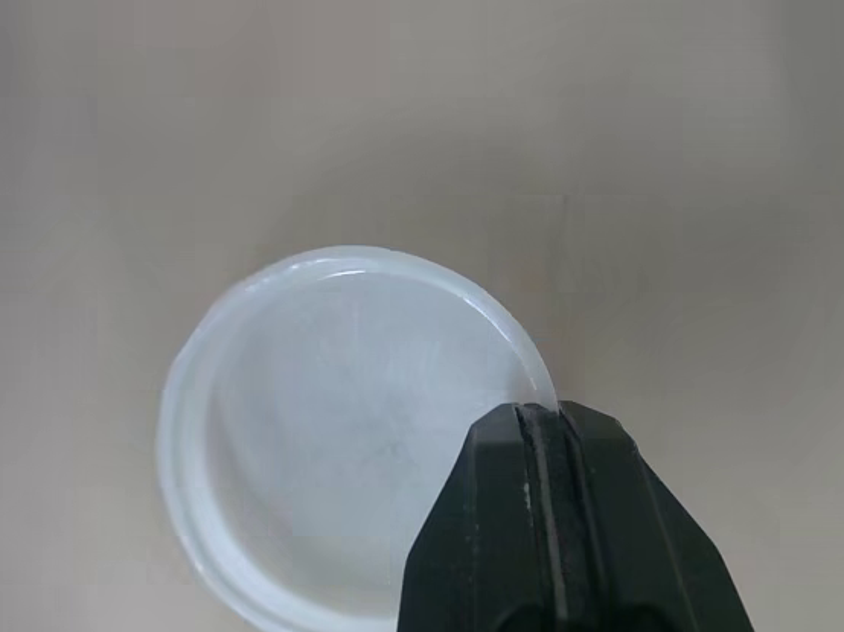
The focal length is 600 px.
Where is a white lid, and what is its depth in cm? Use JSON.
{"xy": [326, 389], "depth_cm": 10.8}
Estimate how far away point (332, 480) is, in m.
0.11
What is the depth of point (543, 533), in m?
0.06
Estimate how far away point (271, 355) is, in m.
0.11
